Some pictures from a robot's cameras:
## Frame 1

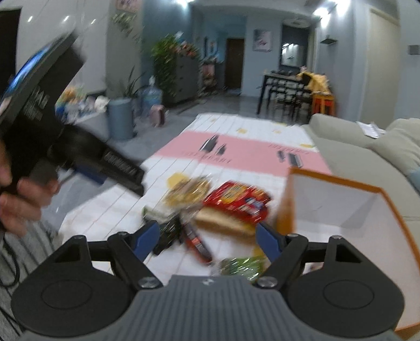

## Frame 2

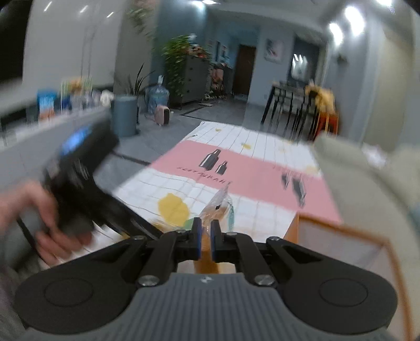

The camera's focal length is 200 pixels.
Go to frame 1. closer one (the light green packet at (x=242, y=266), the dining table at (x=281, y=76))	The light green packet
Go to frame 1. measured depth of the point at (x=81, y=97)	1519 millimetres
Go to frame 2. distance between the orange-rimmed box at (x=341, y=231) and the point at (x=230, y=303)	313 millimetres
